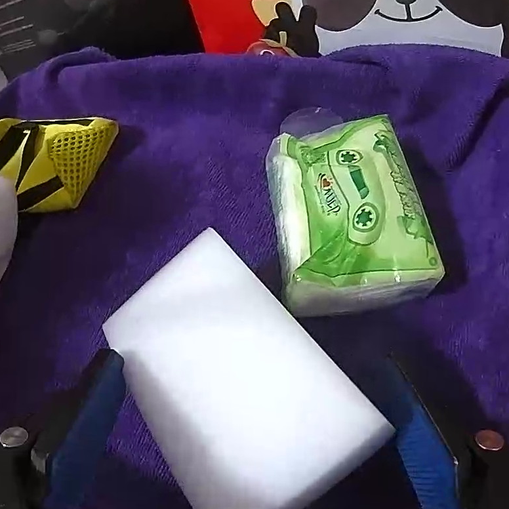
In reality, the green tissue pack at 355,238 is 2 inches wide.
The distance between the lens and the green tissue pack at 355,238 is 5 inches.
